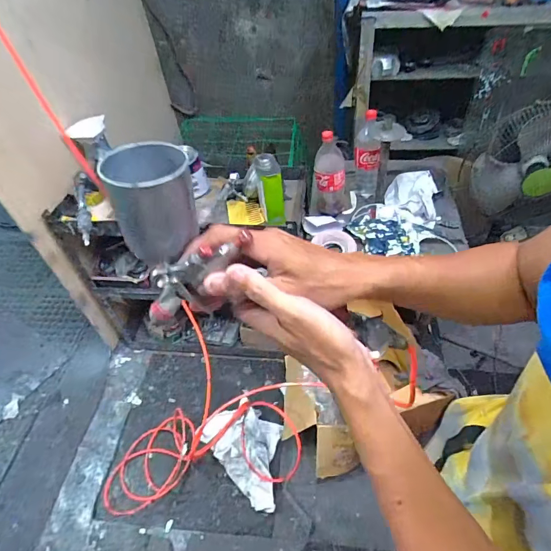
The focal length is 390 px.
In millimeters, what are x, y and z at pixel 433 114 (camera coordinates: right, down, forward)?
(625, -635, 1463)

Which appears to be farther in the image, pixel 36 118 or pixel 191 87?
pixel 191 87

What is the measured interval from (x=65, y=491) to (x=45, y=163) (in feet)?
3.421

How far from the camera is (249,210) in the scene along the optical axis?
117.0 centimetres

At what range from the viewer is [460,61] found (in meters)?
1.266

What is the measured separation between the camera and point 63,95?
1595 millimetres

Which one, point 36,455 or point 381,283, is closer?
point 381,283

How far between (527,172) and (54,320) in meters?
1.954

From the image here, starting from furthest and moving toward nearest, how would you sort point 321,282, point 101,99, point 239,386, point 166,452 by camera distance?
1. point 101,99
2. point 239,386
3. point 166,452
4. point 321,282

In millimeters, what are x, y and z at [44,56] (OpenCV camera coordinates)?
(-832, -795, 1424)

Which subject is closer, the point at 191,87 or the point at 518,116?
the point at 518,116

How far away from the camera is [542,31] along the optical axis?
3.695 feet

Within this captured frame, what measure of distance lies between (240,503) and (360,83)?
1.469 meters

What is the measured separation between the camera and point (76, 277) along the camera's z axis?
4.399 feet

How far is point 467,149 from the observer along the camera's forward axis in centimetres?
144.3

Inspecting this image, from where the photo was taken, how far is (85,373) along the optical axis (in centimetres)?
159.3

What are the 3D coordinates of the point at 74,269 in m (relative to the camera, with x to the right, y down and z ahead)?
(-0.667, -0.021, 1.328)

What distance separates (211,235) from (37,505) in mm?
1421

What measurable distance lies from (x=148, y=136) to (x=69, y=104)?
36.2cm

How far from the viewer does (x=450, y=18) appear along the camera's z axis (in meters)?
1.153

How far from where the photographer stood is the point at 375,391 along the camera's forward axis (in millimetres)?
296

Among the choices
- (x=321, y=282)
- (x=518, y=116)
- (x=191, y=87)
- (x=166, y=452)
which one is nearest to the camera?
(x=321, y=282)

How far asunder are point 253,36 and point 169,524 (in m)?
1.927
